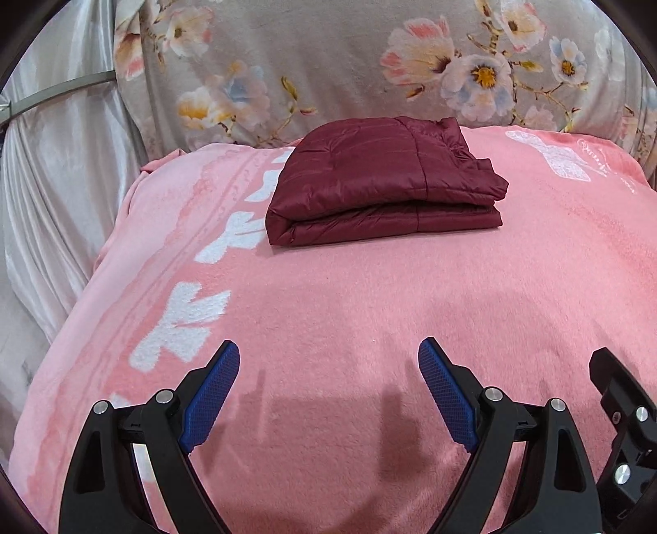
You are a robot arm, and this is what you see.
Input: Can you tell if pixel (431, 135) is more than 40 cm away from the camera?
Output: no
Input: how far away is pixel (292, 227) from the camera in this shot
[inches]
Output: 9.7 in
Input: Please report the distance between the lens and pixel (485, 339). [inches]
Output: 5.5 in
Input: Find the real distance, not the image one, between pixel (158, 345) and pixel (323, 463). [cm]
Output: 17.8 cm
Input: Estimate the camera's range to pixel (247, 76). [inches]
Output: 17.4 in
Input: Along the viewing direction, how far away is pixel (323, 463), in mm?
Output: 108 mm
